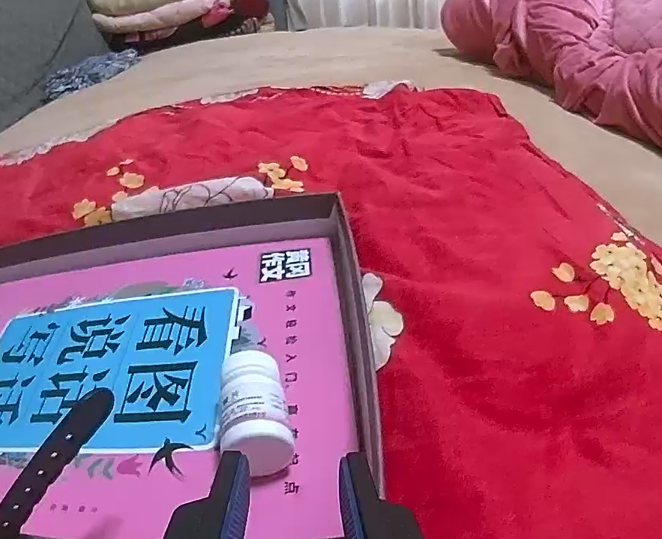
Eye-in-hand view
What's the camera's distance to point (414, 269)? Use a full sentence.
In camera coordinates, point (414, 269) has a depth of 11.0 inches.
What distance separates point (298, 166) from the camera? Use a full sentence.
From where the picture was taken, point (298, 166) is about 16.4 inches away.
Of point (249, 159) and point (25, 257), is the latter farther from the camera? Yes or no?
No
From where this photo was taken, how far away is point (408, 162)? Use a full sentence.
The z-distance from the camera to point (408, 162) is 16.1 inches.
Camera-wise, point (554, 345) or point (59, 270), which is closer? Use a full sentence.
In the comparison between point (554, 345) and point (59, 270), the closer to the camera is point (554, 345).
